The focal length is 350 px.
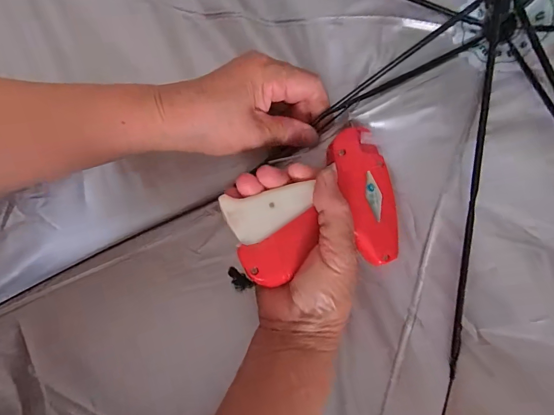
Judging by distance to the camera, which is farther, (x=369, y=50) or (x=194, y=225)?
(x=194, y=225)

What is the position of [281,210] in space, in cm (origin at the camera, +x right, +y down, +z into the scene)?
(0.3, 0.2, 24.3)

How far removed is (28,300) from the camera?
0.29 meters

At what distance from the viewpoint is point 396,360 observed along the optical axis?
250 millimetres

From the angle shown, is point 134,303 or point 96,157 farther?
point 134,303

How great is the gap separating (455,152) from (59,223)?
1.063 feet

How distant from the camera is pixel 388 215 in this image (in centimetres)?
25.2

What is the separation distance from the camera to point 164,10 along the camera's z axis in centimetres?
33.6

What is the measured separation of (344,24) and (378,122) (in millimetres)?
89

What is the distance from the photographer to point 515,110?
241 millimetres

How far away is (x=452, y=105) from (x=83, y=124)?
258 millimetres

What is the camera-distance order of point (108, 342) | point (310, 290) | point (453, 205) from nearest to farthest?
point (310, 290), point (453, 205), point (108, 342)

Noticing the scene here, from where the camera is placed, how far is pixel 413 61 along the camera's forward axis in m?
0.27

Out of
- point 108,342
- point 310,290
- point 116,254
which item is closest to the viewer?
point 310,290

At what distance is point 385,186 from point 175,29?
0.26 meters

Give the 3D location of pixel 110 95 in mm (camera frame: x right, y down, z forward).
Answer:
(-111, -74, 232)

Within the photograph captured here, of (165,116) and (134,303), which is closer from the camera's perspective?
(165,116)

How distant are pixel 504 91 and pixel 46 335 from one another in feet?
1.28

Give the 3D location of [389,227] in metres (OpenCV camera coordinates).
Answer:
(0.081, 0.015, 0.251)

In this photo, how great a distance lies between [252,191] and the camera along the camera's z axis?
0.799 ft

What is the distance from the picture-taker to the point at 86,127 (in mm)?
229

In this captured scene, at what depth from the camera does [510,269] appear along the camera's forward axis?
0.23m

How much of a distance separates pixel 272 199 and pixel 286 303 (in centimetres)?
7.1
